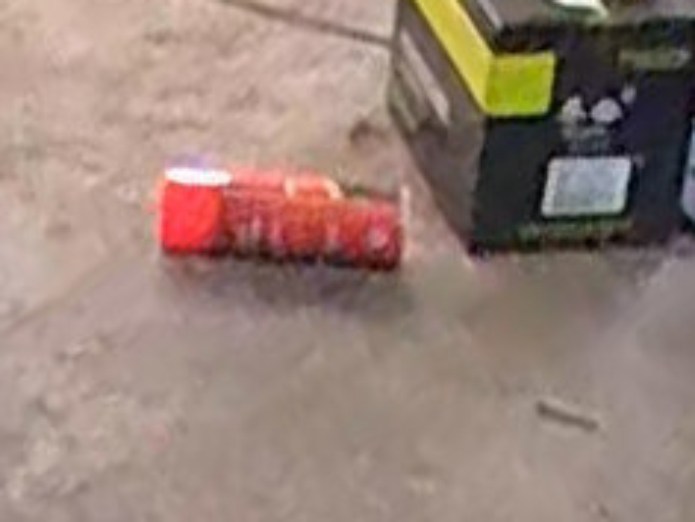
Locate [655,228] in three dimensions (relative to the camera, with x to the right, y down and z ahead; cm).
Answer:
(26.1, -2.8, 178.0)

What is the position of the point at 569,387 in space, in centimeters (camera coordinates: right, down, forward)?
(16.3, 9.3, 154.4)

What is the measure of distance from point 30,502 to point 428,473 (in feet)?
0.90

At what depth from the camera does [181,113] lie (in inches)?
74.16

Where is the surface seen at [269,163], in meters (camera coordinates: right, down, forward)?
(-0.064, -0.080, 1.711)

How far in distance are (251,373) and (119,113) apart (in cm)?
40.0

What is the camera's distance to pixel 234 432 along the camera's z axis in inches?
59.43

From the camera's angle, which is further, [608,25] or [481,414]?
[608,25]

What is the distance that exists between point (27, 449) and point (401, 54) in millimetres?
625

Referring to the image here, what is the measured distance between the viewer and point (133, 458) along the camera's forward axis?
57.59 inches

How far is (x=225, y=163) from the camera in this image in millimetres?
1697

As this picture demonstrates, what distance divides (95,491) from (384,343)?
0.882ft

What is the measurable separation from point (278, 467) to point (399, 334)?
172mm

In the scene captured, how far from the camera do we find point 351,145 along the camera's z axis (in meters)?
1.87

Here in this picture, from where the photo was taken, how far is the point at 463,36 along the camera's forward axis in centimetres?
176.6

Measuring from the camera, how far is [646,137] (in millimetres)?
1731

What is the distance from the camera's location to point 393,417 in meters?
1.51

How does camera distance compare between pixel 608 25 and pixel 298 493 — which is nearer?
pixel 298 493

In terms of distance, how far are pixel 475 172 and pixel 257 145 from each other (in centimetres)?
18.2

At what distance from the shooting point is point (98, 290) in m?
1.63
